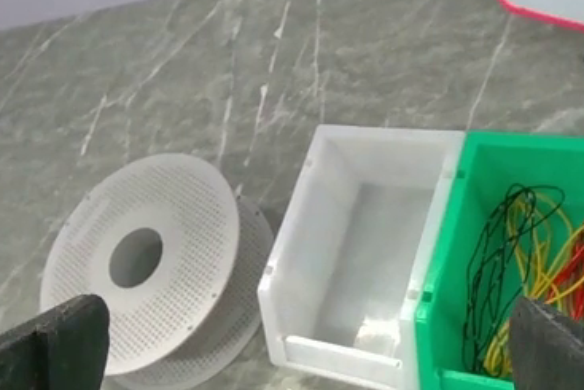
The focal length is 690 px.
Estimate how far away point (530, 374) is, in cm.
13.1
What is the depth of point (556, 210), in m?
0.494
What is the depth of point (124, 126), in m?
0.762
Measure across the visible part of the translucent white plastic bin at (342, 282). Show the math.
True size: about 18.5 cm
Opposite edges: (332, 377), (375, 128)
Size in the image = sqrt((375 - 332)^2 + (377 - 128)^2) = 253 px
